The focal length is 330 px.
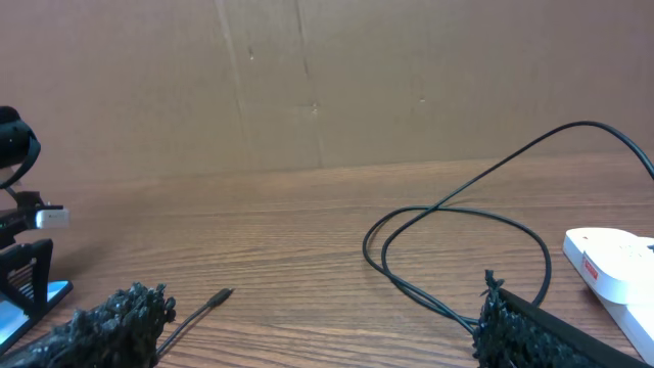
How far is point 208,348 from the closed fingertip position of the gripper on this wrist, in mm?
272

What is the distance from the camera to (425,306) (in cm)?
31.8

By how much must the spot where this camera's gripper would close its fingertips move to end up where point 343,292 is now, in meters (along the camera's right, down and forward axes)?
(0.021, 0.082, 0.255)

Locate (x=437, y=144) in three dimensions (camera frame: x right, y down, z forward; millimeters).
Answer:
(205, -68, 597)

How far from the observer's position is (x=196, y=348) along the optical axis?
12.38 inches

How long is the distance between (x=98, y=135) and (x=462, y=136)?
0.769 m

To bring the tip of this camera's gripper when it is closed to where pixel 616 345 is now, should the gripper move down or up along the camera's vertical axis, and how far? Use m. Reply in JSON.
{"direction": "down", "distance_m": 0.091}

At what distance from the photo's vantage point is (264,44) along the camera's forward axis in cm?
58.4

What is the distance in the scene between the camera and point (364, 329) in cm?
30.5

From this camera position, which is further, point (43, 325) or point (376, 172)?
point (376, 172)

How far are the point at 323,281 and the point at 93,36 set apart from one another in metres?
0.659

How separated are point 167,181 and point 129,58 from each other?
0.841ft

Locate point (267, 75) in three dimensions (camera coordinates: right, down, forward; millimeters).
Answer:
(-104, -196, 606)

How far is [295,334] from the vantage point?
0.311 m

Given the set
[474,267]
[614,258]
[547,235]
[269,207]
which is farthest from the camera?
[269,207]

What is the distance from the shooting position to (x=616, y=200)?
41.9 centimetres

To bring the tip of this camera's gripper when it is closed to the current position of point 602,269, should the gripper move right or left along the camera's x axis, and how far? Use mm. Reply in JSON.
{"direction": "right", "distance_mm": 224}

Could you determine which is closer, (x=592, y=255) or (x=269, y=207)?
(x=592, y=255)

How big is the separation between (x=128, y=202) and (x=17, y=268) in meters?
0.328

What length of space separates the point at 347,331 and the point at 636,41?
572 mm

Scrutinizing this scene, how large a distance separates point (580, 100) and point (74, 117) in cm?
98.9

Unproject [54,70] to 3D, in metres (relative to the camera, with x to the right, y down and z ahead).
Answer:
(-0.568, -0.237, 0.692)

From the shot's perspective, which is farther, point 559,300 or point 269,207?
point 269,207

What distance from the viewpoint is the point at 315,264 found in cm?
40.0

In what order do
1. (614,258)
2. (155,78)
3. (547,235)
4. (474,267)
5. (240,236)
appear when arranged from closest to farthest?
(614,258)
(474,267)
(547,235)
(240,236)
(155,78)

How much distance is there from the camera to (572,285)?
31.1cm

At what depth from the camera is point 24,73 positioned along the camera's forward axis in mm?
711
